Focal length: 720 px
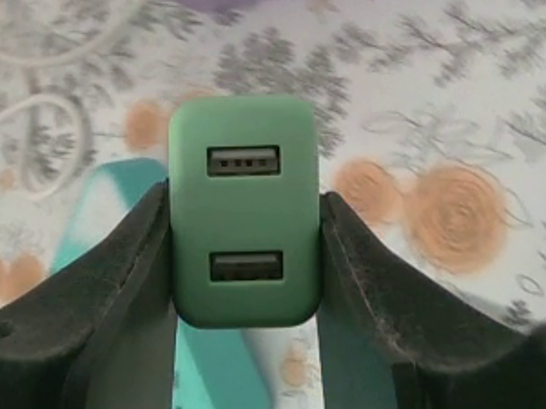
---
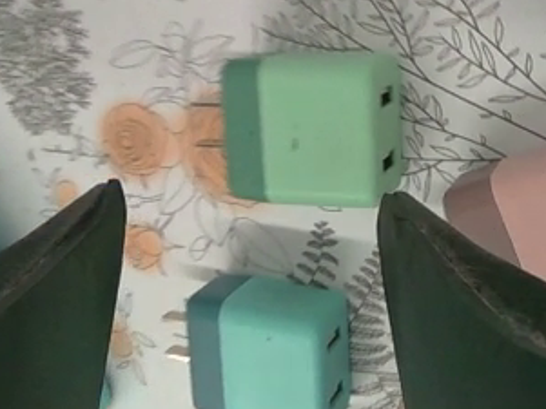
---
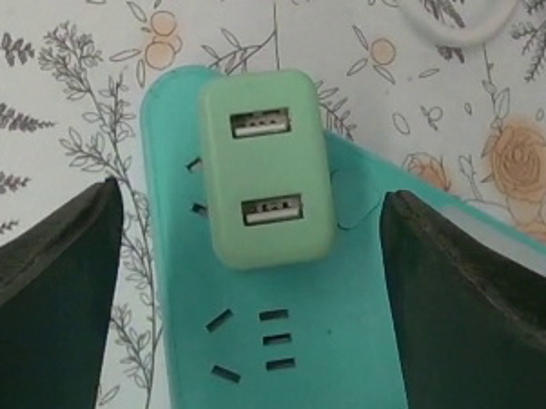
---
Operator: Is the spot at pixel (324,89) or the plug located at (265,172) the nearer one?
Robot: plug located at (265,172)
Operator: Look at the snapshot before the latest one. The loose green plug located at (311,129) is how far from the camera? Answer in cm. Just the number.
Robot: 18.8
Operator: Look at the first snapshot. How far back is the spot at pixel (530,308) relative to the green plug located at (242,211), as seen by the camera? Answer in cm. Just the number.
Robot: 12.8
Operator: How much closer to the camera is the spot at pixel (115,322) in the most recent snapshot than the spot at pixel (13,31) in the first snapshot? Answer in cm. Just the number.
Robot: 27.2
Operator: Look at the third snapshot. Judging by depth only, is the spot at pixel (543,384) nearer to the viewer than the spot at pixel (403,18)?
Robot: Yes
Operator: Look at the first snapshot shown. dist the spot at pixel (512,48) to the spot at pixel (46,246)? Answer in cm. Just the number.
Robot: 30.4
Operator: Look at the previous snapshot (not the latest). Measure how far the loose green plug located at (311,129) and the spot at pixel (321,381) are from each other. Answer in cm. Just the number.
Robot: 7.5
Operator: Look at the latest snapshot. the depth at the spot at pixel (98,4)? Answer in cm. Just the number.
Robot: 21.6
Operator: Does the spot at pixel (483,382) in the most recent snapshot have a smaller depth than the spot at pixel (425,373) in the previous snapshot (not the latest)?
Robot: Yes
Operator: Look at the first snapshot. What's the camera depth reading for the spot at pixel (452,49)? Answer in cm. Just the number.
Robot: 27.3
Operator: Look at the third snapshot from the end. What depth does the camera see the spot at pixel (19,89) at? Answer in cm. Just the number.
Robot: 47.7
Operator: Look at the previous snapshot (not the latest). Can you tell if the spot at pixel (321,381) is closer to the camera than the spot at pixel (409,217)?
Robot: No
